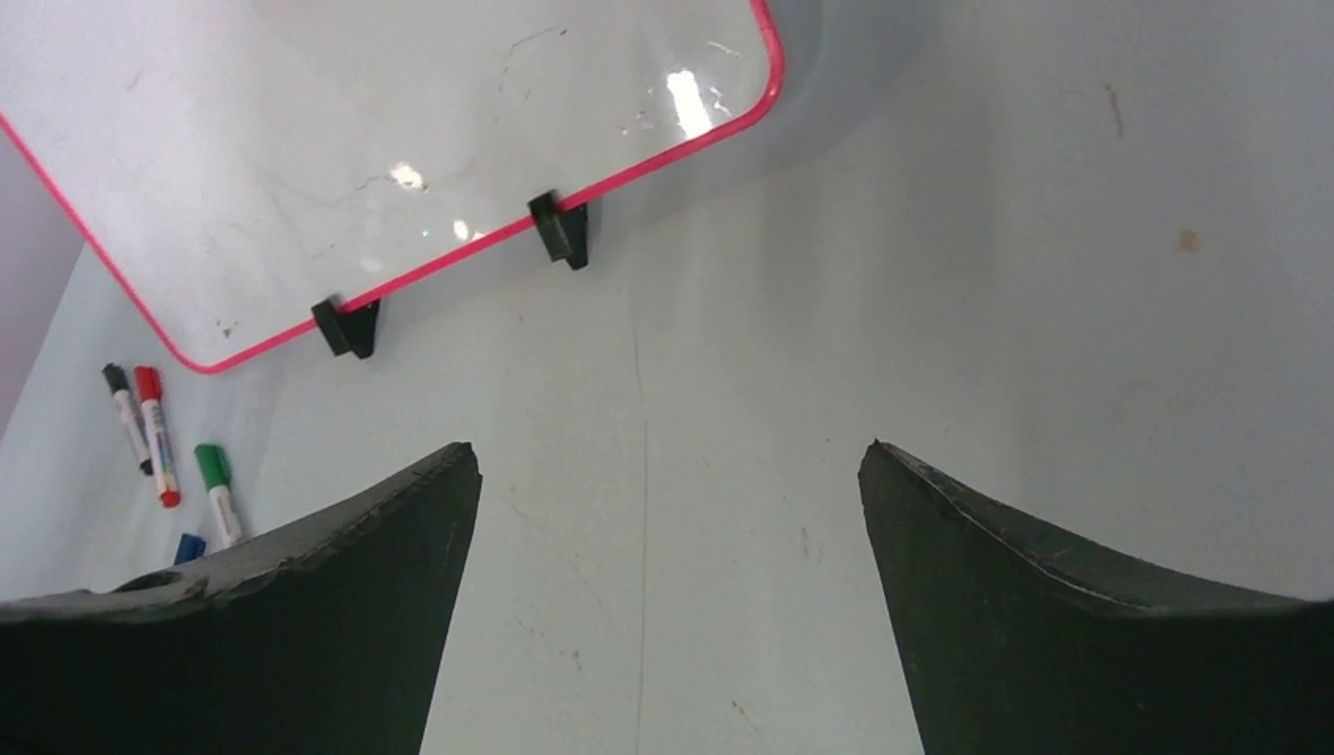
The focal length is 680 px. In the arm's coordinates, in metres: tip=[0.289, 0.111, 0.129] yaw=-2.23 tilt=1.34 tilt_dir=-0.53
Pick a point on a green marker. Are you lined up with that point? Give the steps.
Green marker: pixel (210, 456)
Where the gripper would land, going straight down: (824, 544)
Gap right in the picture ≈ -0.382 m
Gap up in the picture ≈ 0.083 m
Picture right, in the arm's axes = (cos(yaw), sin(yaw)) = (cos(-2.23), sin(-2.23)) = (-0.612, -0.790)
Picture up, in the arm's axes = (-sin(yaw), cos(yaw)) = (0.790, -0.612)
Move = gap right × picture right + gap up × picture up = -0.382 × (-0.612, -0.790) + 0.083 × (0.790, -0.612) = (0.299, 0.251) m
Target = tip + move = (0.289, 0.111) + (0.299, 0.251) = (0.588, 0.362) m
Distance to move = √(0.299² + 0.251²) = 0.390 m
Lined up (within 0.02 m)? 0.390 ≥ 0.02, so no
